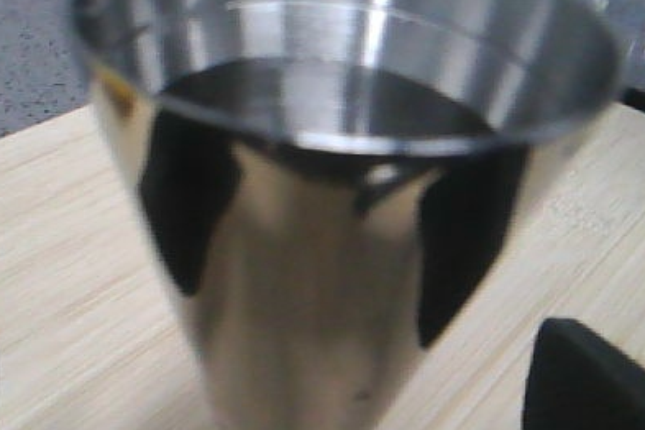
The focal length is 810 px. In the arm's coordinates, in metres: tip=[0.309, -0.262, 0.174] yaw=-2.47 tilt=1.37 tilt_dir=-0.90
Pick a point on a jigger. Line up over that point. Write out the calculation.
Jigger: at (338, 105)
Going straight down, the gripper lands at: (265, 367)
Offset right in the image ≈ 0.006 m
Offset up in the image ≈ 0.008 m
Image right, in the arm's axes = (cos(yaw), sin(yaw)) = (cos(-2.47), sin(-2.47)) = (-0.783, -0.622)
Image up, in the arm's axes = (-sin(yaw), cos(yaw)) = (0.622, -0.783)
Move = offset right × image right + offset up × image up = 0.006 × (-0.783, -0.622) + 0.008 × (0.622, -0.783) = (0.000, -0.010) m
Target = tip + move = (0.309, -0.262) + (0.000, -0.010) = (0.309, -0.272) m
Distance to move = √(0.000² + (-0.010)²) = 0.010 m
Lined up to begin with (within 0.02 m)? 0.010 < 0.02, so yes
